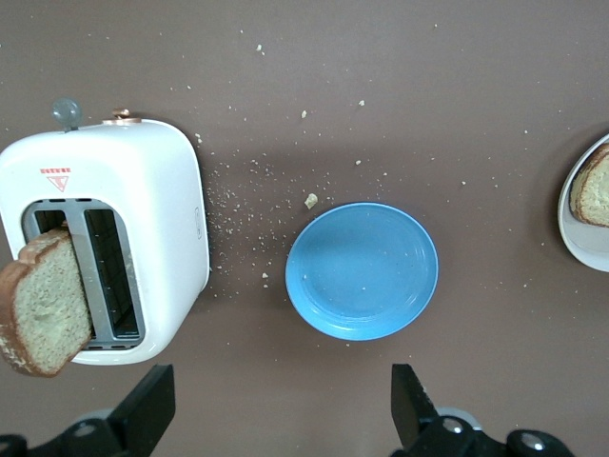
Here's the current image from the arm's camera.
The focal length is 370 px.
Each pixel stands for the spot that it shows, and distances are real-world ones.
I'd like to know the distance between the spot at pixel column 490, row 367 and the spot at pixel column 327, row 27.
527 mm
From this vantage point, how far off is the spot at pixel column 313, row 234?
467 mm
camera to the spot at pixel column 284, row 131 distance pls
437 mm
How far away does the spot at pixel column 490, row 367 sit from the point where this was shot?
559 mm
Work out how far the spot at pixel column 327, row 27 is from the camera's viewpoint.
400 mm
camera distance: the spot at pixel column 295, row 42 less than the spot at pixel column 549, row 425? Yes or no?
Yes
